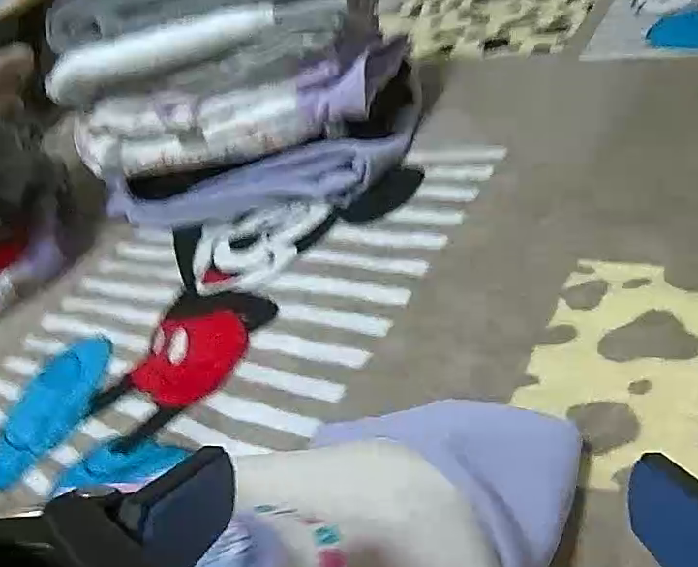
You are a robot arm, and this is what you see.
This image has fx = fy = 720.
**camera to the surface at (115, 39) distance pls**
50.2 cm.

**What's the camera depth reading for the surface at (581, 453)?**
26.6 cm.

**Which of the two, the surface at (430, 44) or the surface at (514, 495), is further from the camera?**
The surface at (430, 44).

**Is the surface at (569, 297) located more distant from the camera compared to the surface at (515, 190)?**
No.

